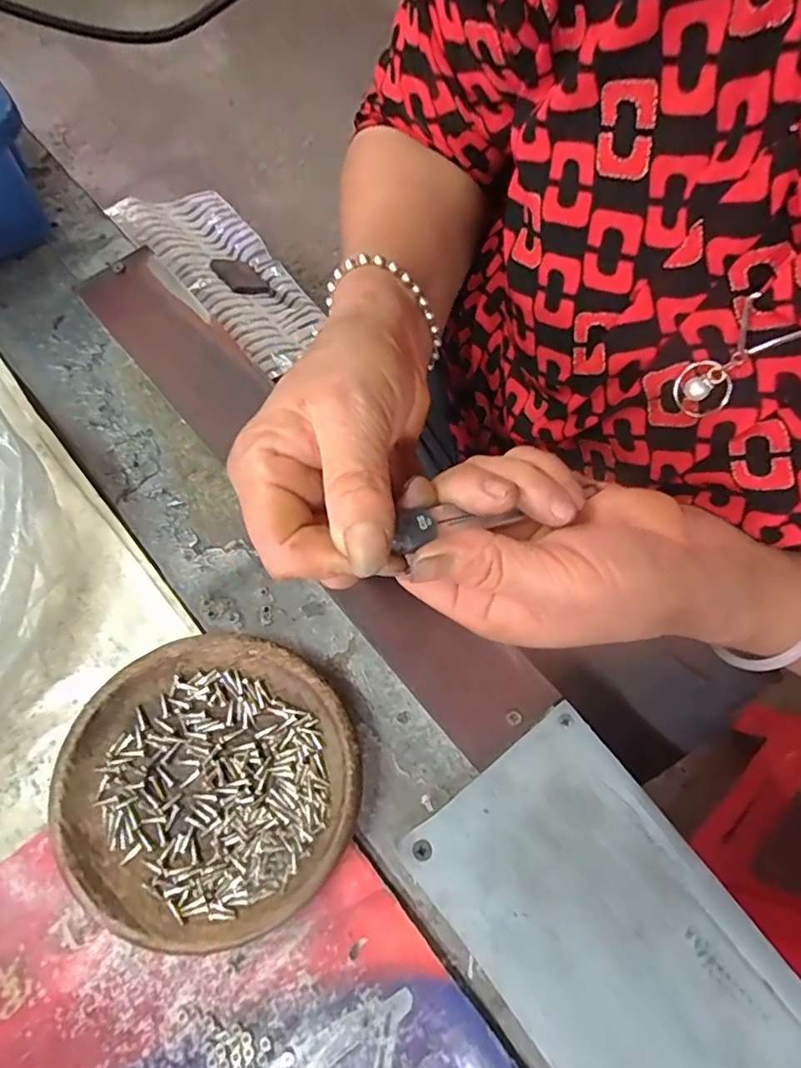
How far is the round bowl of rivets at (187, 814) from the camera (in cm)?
23.3
